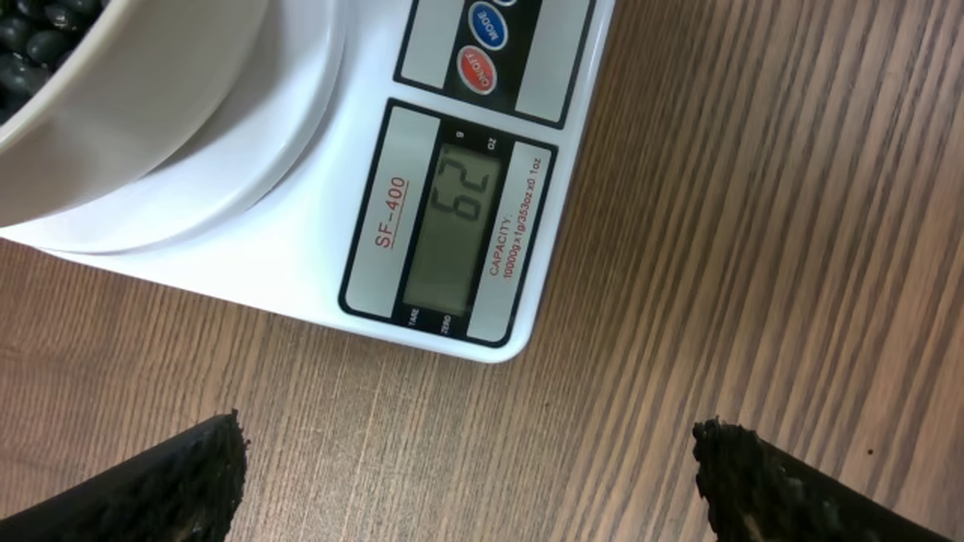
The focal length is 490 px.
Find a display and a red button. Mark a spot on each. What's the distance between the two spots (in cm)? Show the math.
Display: pixel (463, 190), depth ≈ 15.4 cm
Red button: pixel (476, 68), depth ≈ 15.2 cm
Offset in the image plane ≈ 3.8 cm
Depth offset = 15.4 - 15.2 = 0.2 cm
Distance = sqrt(offset in the image plane^2 + depth offset^2) = sqrt(3.8^2 + 0.2^2) = 3.8 cm
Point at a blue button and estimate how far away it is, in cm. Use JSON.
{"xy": [487, 21], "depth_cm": 15.2}
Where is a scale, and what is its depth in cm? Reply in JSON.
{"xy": [353, 205], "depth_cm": 15.0}
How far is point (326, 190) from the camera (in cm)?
14.9
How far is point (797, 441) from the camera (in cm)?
17.6
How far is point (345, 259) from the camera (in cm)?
15.1
